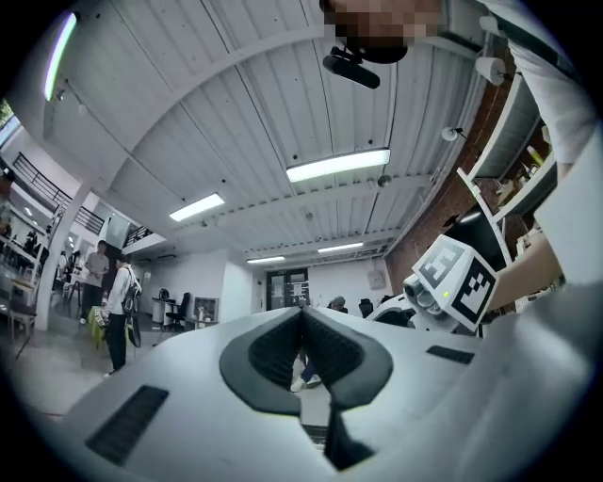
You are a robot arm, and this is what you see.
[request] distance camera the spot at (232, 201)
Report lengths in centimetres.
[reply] About 250.1 cm
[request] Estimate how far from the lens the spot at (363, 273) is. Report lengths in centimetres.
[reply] About 482.9 cm
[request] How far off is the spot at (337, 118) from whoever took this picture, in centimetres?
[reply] About 131.9 cm
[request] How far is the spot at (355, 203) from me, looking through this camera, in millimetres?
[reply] About 2766 mm
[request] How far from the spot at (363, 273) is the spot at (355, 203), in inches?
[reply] About 120.6 in
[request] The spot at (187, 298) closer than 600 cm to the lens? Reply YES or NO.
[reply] YES
